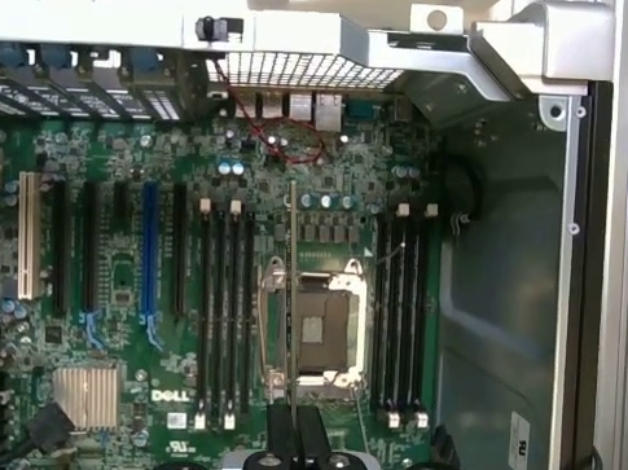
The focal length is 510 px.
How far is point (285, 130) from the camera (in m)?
0.363
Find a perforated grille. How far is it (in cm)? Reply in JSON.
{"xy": [321, 75], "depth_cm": 30.0}
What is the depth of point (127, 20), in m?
0.205
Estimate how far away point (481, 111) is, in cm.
26.0
